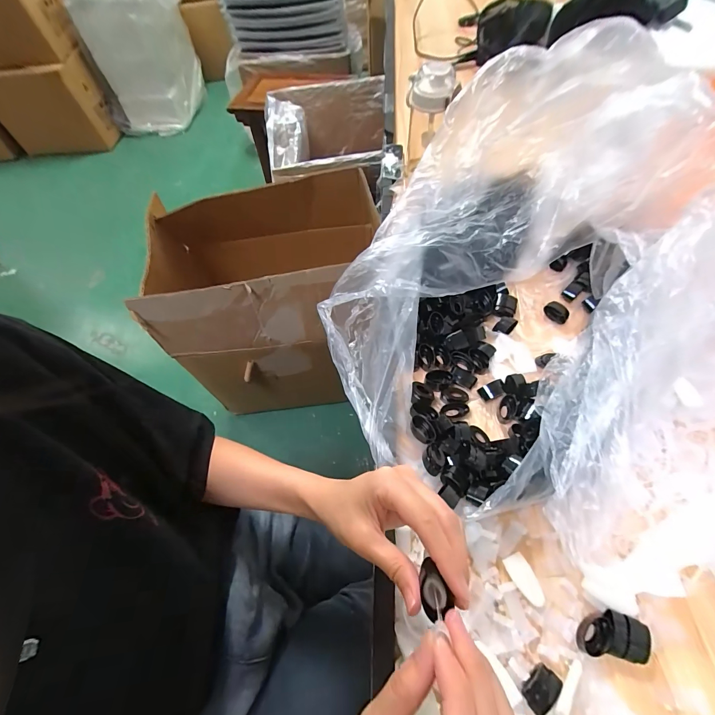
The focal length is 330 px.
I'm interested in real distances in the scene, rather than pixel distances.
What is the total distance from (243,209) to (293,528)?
0.789 metres

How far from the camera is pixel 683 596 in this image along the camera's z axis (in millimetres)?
315

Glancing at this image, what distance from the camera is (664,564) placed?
0.303 metres

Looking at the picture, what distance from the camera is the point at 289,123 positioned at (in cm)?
91.1

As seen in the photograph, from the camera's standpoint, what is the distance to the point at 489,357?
0.437 meters

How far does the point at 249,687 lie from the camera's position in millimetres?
332

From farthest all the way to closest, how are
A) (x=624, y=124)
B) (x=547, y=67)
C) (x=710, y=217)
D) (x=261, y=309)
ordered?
1. (x=261, y=309)
2. (x=547, y=67)
3. (x=624, y=124)
4. (x=710, y=217)

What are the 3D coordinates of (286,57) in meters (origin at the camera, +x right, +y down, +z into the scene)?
(-0.427, -1.801, 2.002)

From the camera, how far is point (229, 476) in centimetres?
34.3

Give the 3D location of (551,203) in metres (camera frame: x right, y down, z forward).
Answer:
(0.264, -0.210, 0.455)

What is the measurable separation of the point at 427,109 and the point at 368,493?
59.0 cm

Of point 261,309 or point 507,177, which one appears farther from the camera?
point 261,309

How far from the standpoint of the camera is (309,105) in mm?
1120

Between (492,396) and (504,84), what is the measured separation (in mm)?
410

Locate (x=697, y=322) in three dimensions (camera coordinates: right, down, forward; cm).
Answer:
(33.8, -3.5, 33.2)

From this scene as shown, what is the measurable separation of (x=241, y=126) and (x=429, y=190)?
2.130m

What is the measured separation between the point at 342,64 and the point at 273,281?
1.745m

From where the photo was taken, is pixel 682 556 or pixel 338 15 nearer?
pixel 682 556

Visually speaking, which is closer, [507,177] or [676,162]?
[676,162]

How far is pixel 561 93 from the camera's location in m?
0.418

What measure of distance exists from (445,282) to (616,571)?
36.0 centimetres

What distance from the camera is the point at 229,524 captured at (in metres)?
0.375

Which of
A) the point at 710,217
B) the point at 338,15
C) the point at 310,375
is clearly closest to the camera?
the point at 710,217
